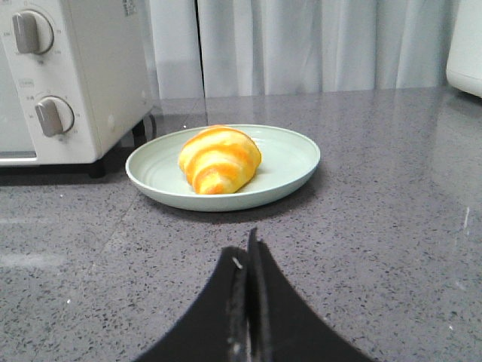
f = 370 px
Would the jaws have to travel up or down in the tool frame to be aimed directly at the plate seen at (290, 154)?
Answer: down
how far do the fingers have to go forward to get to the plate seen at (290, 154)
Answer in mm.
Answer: 303 millimeters
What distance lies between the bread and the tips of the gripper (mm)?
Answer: 228 millimeters
